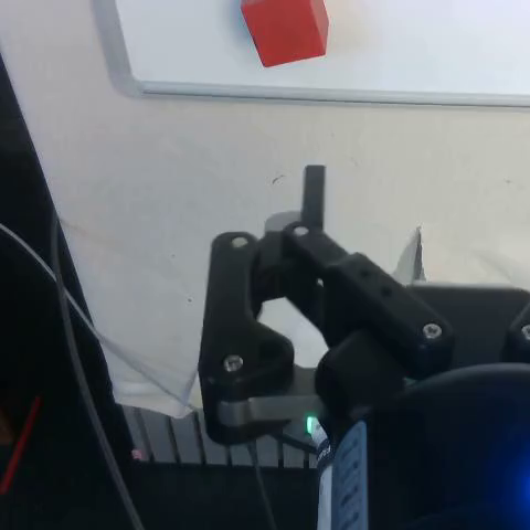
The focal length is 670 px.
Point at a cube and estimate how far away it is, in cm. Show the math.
Location: (285, 29)
Endpoints: (250, 33), (327, 33)
Span in pixels = 327 - 250 = 77 px
Real span ≈ 5.7 cm
Distance = focal length × real span / span in pixels = 670 × 5.7 / 77 = 49.6 cm
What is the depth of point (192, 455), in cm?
104.2
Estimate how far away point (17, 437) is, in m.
1.20
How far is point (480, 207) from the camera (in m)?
0.68
